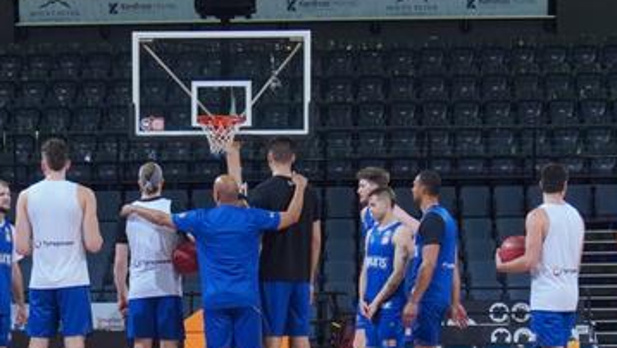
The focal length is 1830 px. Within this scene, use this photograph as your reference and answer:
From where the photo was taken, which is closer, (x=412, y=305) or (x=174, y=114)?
(x=412, y=305)

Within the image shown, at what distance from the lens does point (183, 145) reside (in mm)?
25486

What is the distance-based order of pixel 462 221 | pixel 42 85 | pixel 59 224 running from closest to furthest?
pixel 59 224 < pixel 462 221 < pixel 42 85

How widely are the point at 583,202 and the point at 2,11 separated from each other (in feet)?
38.2

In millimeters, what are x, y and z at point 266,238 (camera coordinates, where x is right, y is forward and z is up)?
(-307, 13362, -471)

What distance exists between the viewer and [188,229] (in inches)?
500

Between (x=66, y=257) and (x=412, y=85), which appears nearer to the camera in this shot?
(x=66, y=257)

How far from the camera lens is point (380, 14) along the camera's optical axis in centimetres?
3024

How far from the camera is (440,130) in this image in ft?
82.1

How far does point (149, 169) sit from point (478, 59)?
14908 millimetres

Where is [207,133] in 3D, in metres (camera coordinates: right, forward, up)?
(-1.09, 19.88, 0.44)

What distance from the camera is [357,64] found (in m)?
27.7

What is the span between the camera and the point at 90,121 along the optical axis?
26175mm

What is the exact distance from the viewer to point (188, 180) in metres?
24.6

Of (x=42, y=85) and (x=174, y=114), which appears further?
(x=42, y=85)

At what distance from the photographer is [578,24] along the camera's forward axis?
98.9ft

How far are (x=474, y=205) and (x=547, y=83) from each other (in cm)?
401

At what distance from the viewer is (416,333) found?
14278mm

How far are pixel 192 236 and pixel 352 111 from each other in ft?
42.1

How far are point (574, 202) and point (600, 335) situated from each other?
9.44 ft

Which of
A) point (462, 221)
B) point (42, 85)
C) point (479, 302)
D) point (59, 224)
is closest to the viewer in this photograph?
point (59, 224)

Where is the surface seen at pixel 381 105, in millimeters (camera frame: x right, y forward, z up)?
(1058, 26509, 984)

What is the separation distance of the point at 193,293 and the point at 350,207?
348 centimetres
